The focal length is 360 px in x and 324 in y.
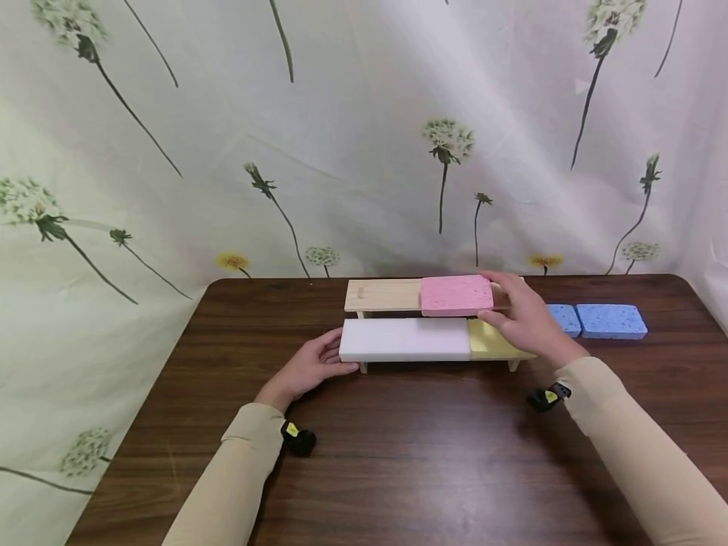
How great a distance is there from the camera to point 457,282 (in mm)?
531

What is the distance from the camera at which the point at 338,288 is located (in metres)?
0.77

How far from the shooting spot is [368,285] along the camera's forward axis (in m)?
0.61

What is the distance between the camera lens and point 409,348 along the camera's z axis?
1.862ft

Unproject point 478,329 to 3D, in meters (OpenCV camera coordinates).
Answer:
(0.182, 0.099, 0.560)

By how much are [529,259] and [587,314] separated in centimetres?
15.3

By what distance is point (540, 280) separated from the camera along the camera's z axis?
73.5 centimetres

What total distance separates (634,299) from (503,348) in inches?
12.90

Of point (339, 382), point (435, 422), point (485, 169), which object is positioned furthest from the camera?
point (339, 382)

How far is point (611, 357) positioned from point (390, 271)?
44.2cm

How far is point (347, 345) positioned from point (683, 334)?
60.0cm

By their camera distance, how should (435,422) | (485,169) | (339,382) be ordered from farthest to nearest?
(339,382) → (435,422) → (485,169)

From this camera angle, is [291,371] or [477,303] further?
[291,371]

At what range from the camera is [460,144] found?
17.94 inches

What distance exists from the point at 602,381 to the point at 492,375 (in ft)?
0.68

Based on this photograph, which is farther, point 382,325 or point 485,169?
point 382,325

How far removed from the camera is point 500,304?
21.03 inches

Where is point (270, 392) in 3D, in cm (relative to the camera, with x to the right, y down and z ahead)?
(-13.1, 18.9, 53.8)

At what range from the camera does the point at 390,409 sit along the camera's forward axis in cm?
56.7

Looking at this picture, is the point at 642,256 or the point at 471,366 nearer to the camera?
the point at 471,366

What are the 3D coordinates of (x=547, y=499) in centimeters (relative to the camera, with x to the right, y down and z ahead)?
(23.8, 32.7, 44.6)

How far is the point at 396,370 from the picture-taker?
61.2 cm

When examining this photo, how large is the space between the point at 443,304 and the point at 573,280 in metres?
0.38
